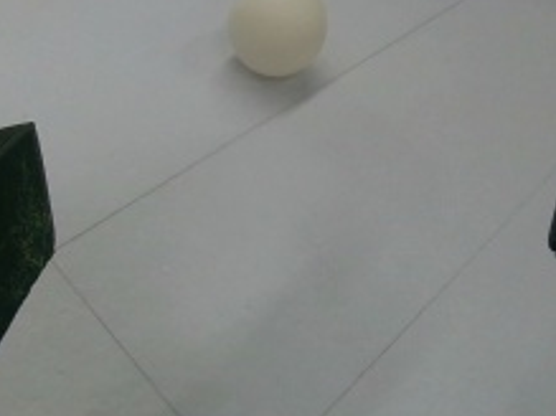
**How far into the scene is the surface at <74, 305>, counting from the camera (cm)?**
16.2 cm

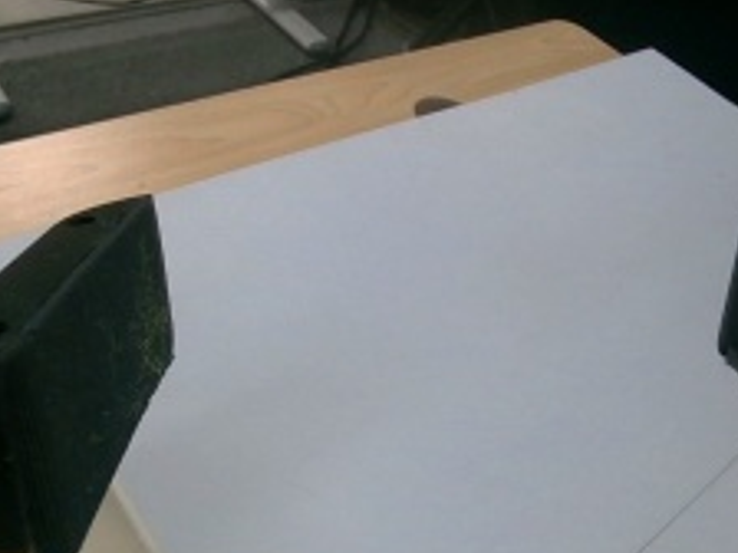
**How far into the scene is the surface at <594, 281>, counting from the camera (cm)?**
42.8 cm

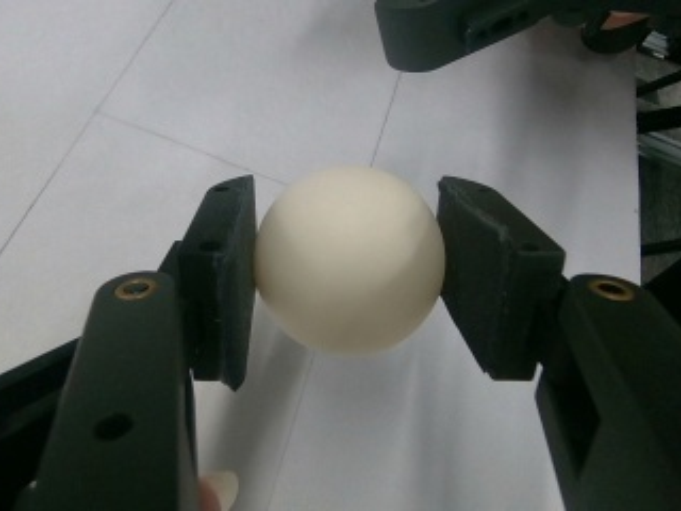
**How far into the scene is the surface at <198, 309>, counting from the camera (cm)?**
7.5 cm

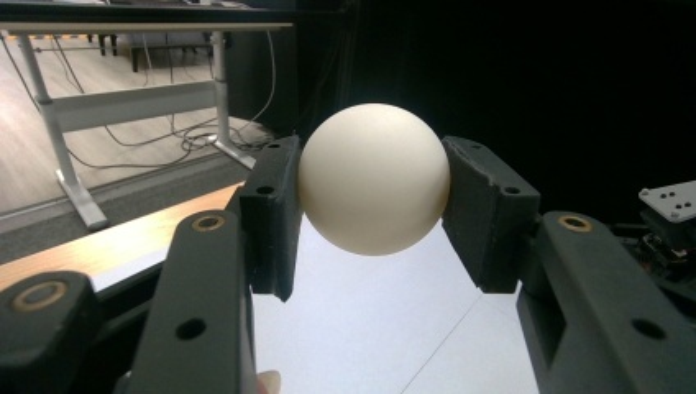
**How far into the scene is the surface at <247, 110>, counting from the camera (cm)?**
223.1 cm

